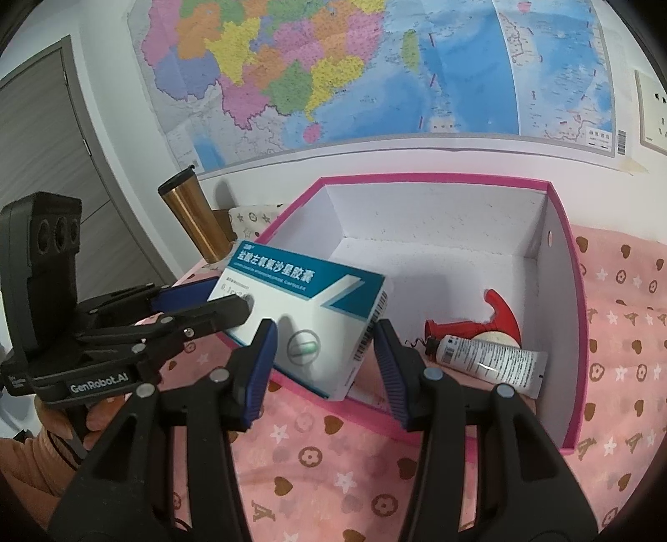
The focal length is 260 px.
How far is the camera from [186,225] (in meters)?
0.454

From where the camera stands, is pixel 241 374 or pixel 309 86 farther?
pixel 309 86

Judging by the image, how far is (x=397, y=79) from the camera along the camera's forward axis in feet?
0.741

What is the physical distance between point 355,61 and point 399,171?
0.502 feet

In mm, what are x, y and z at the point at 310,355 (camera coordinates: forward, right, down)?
(116, -6, 45)

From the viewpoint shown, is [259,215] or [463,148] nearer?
[463,148]

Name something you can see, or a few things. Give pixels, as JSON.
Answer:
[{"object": "pink box", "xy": [567, 292]}]

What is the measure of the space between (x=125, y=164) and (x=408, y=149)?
1312 mm

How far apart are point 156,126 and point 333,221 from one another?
2.072ft

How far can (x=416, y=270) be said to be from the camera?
30.0 centimetres

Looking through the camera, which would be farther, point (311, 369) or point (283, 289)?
point (283, 289)

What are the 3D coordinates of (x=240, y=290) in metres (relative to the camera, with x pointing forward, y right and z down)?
(0.159, -0.053, 0.019)

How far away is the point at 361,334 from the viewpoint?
11.2 centimetres

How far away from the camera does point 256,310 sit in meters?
0.144

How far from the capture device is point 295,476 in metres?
0.162

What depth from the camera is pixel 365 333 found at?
0.114 meters

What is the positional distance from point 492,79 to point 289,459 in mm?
413

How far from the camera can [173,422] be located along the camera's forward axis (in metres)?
0.061
